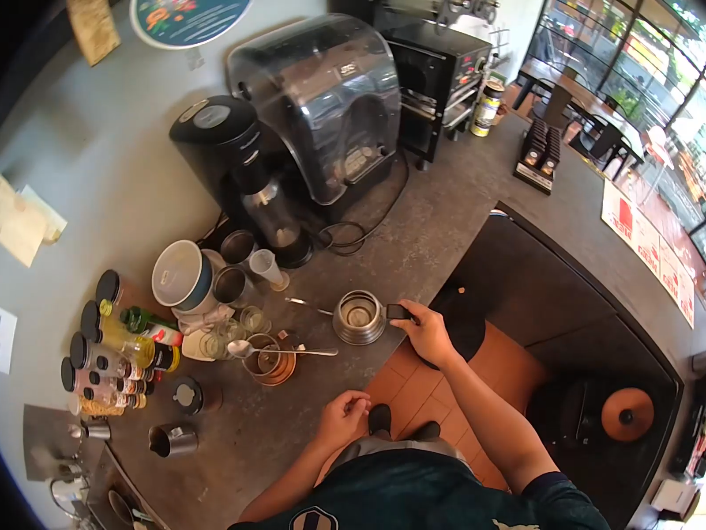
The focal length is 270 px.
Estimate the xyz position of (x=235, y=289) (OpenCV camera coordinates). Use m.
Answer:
(-0.236, 0.047, 0.505)

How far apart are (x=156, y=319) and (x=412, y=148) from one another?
0.855 meters

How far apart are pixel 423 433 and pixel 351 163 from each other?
4.115 ft

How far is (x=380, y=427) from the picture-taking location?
3.824ft

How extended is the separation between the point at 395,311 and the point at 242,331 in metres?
0.320

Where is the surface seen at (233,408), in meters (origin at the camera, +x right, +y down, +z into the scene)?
(-0.281, 0.321, 0.514)

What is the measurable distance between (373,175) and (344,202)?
11.4 centimetres

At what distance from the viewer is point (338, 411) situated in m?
0.429

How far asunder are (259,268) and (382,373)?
978 mm

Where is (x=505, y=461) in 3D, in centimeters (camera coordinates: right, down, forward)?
(21.8, 28.9, 27.3)

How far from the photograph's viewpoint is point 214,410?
508 mm

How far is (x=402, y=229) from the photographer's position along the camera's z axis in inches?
26.71

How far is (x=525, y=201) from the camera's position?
0.688 m

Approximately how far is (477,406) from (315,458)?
10.86 inches

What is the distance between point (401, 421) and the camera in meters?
1.177

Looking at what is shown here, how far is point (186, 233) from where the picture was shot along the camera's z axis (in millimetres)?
566

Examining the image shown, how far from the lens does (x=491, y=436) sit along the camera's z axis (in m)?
0.312

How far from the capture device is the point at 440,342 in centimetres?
43.4
